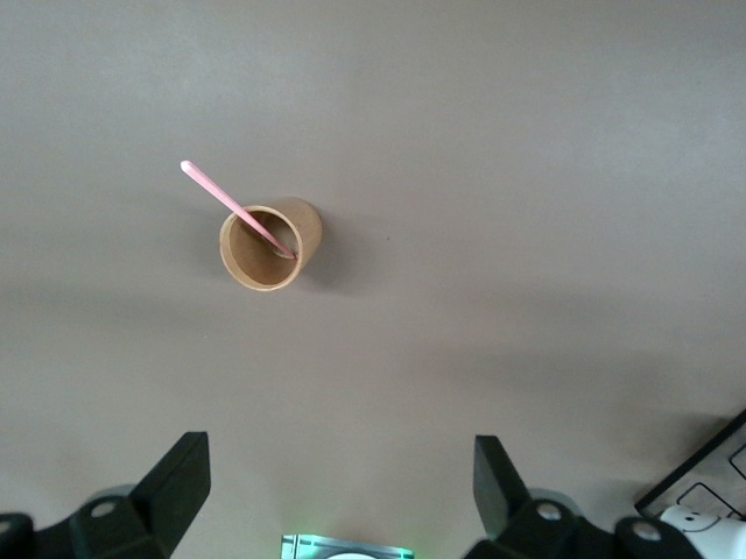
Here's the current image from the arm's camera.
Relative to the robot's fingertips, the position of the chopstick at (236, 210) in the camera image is higher.
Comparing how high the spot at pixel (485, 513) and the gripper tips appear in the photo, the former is lower.
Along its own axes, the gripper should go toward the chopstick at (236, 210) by 0.111m to the left and 0.095m up.
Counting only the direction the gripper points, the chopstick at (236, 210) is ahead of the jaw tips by 0.249m.
